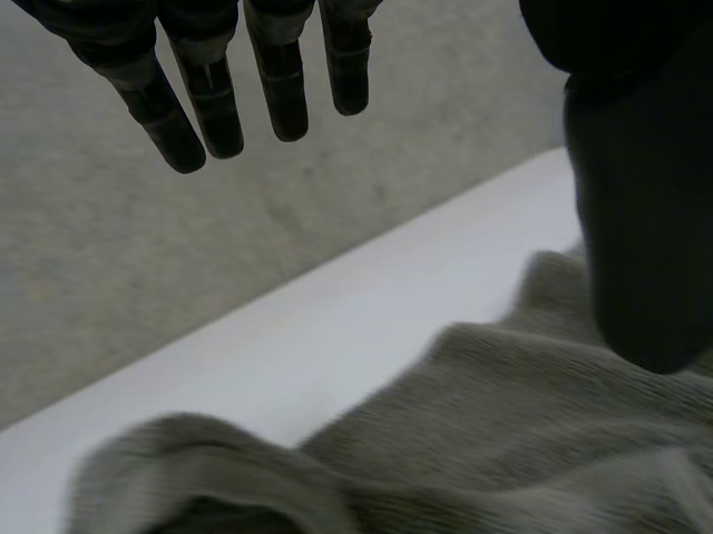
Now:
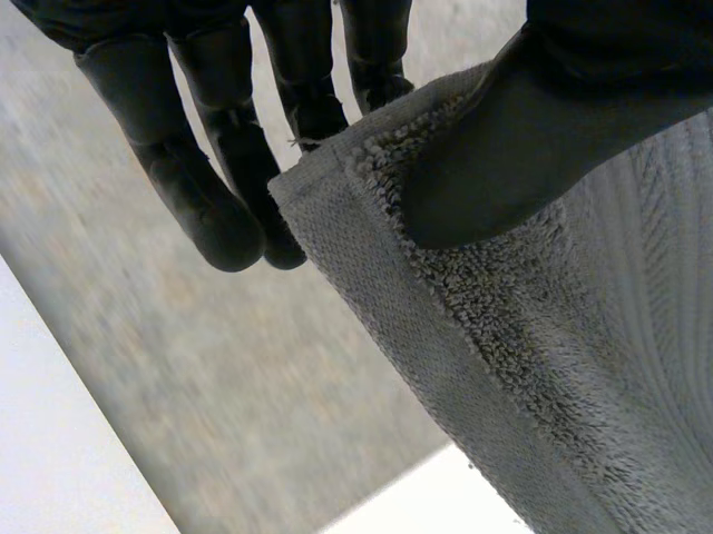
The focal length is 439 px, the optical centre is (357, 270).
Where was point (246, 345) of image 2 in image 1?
out of view
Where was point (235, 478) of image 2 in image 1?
out of view
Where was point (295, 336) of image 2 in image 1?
[0, 196]
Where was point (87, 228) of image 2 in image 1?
out of view
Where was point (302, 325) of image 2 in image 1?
[11, 184]
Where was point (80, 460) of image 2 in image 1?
out of view
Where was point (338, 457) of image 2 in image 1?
[51, 341]
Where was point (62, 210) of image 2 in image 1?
out of view
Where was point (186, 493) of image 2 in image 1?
out of view
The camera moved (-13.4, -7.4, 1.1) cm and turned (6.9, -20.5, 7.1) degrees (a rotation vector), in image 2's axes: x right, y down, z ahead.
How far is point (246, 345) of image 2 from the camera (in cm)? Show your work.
In image 1: out of view, so can't triangulate
Estimated depth ≈ 62.8 cm
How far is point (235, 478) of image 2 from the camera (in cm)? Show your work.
In image 1: out of view, so can't triangulate
Estimated depth ≈ 62.7 cm
